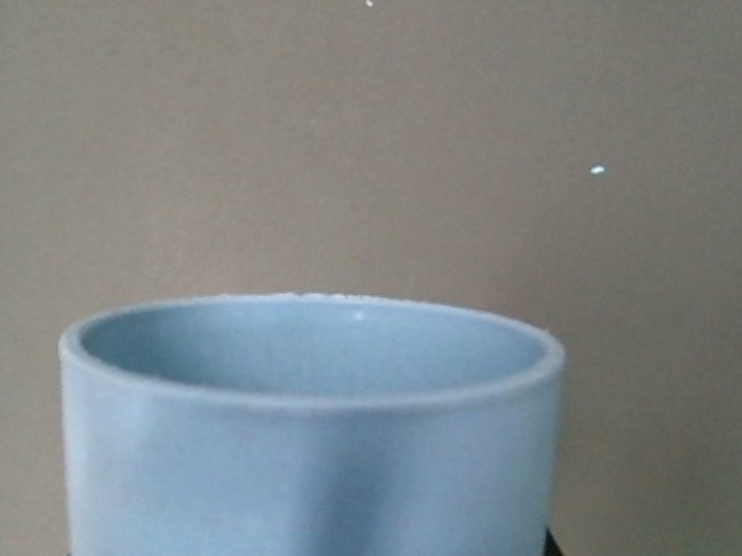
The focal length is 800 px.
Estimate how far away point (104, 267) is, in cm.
50.4
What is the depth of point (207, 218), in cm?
48.6
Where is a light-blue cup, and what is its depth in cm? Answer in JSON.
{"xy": [306, 476], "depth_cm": 9.4}
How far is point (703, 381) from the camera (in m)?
0.51
